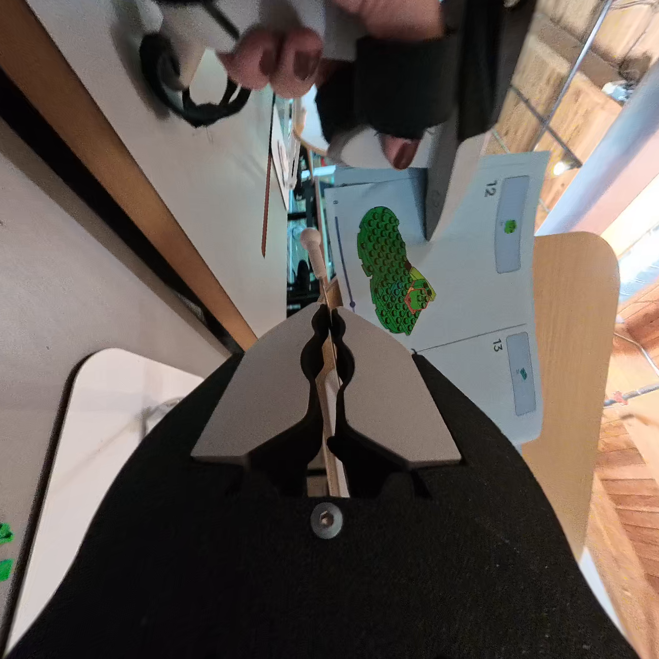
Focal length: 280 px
pixel (x=643, y=420) to the black fingerless glove at (x=385, y=82) straight line	331.2 cm
depth reading for the round-headed wooden peg at (x=313, y=246)	12.4 cm
the black fingerless glove at (x=385, y=82) vs pixel (x=345, y=131) nearer	the black fingerless glove at (x=385, y=82)
depth to the white table at (x=107, y=428)	18.3 cm
camera-to-pixel (x=404, y=15) distance	8.2 cm
